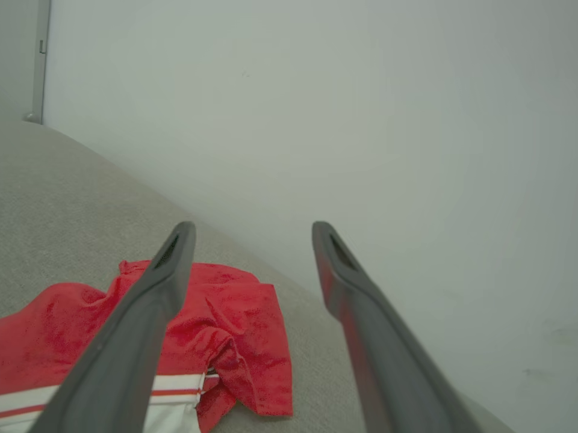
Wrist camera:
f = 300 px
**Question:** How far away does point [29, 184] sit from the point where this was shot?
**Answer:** 37.9 centimetres

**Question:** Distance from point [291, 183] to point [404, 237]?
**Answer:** 24.5 centimetres

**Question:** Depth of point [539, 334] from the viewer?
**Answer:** 56.3 centimetres

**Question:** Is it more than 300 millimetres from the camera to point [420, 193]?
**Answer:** yep

